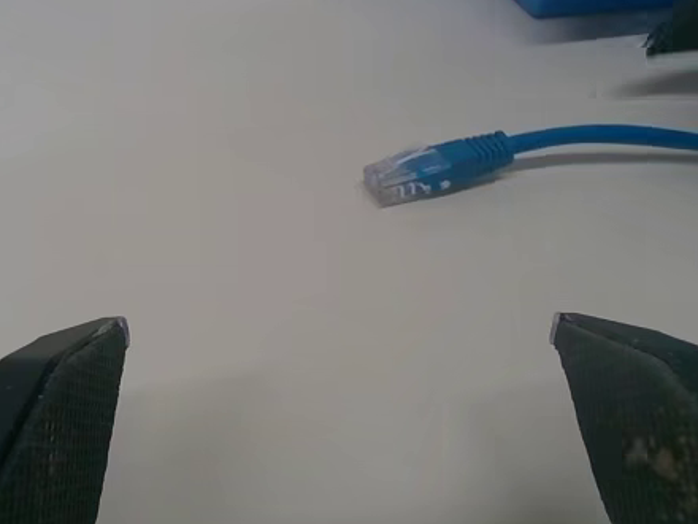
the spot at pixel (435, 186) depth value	0.172 metres.
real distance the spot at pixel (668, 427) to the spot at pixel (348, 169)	0.124 metres.
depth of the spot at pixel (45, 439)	0.066 metres.
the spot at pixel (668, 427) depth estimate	0.073 metres.
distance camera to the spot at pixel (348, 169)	0.183 metres.
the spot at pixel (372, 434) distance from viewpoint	0.121 metres.
